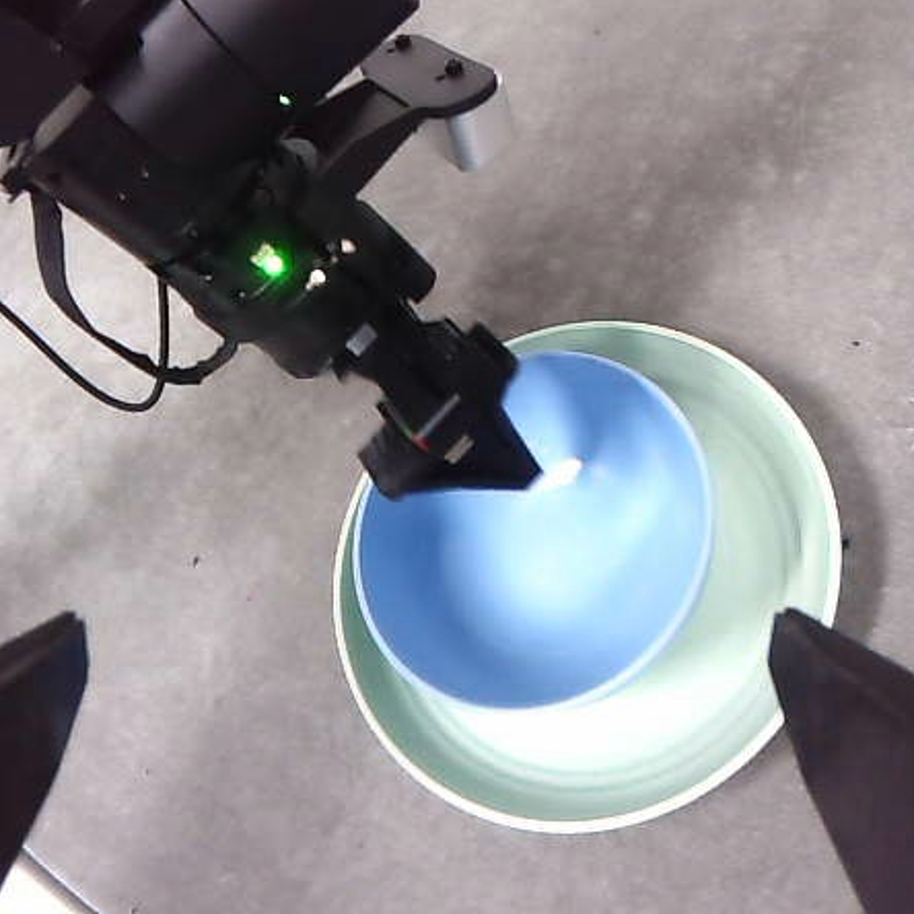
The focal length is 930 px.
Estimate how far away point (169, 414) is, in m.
0.52
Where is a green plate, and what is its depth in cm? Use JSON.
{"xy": [620, 760], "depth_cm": 33.4}
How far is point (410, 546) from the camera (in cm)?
37.7
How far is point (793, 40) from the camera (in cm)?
44.1
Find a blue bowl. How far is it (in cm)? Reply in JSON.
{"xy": [505, 600], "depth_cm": 37.0}
